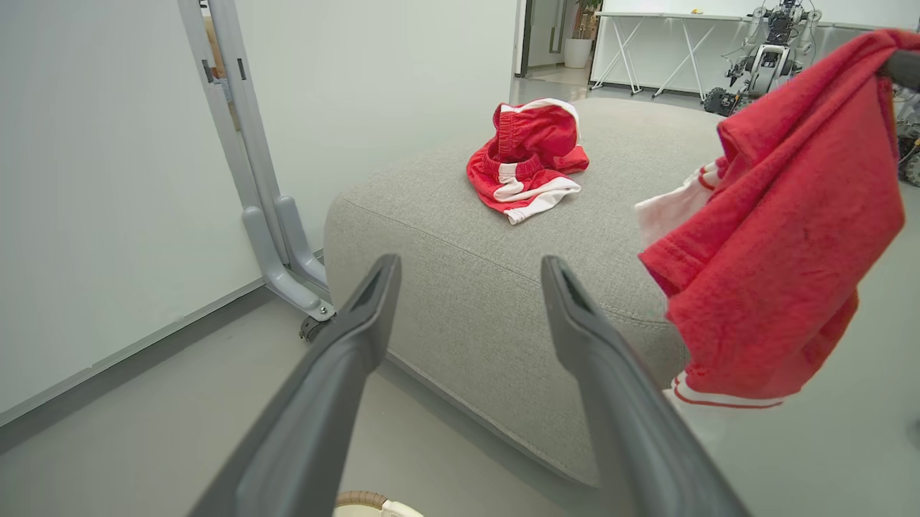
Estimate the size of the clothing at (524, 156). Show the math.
Real size ≈ 14.4 cm
Edges: (470, 180), (578, 133)
Apparent size = √((578 - 470)² + (180 - 133)²) = 118 px
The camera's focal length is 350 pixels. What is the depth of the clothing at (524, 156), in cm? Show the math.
Distance = focal length · real size / apparent size = 350 · 14.4 / 118 = 42.7 cm
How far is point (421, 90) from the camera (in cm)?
95.5
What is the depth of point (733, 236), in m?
0.173
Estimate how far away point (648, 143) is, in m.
0.653
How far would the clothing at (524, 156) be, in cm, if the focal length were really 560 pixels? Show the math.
Distance = focal length · real size / apparent size = 560 · 14.4 / 118 = 68.3 cm
